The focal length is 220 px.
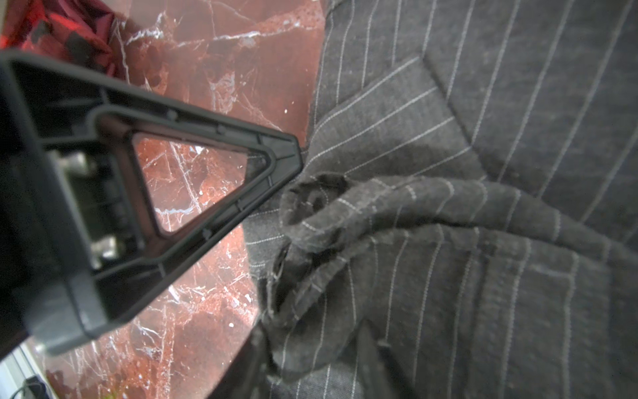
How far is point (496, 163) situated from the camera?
0.080 metres

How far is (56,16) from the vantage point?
19.8 cm

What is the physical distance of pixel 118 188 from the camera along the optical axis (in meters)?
0.065

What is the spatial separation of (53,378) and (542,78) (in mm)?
535

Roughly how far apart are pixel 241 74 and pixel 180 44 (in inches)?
2.82

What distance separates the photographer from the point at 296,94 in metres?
0.134

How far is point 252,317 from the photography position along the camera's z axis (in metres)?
0.149

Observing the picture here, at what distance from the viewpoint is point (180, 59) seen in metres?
0.179

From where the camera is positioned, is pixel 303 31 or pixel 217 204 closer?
pixel 217 204

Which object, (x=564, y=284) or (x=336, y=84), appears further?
(x=336, y=84)

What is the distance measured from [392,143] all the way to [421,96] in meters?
0.019

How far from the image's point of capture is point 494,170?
81mm

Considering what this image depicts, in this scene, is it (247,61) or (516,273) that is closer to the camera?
(516,273)

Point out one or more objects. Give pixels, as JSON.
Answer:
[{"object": "bunched sleeve", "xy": [362, 207]}]

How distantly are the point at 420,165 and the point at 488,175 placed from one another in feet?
0.077

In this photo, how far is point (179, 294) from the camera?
0.181 m

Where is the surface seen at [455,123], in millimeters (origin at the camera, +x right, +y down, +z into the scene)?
(53, -27, 82)

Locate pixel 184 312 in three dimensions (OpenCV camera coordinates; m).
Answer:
(-0.100, 0.083, 0.179)
